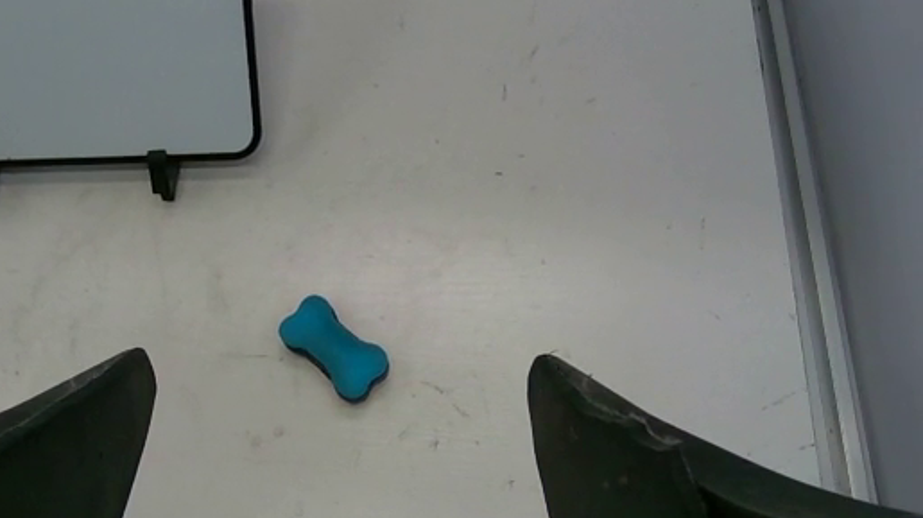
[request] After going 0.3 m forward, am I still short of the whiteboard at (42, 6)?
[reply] Yes.
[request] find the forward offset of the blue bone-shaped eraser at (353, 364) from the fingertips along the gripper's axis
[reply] 0.161 m.
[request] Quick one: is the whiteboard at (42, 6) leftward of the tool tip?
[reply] Yes.
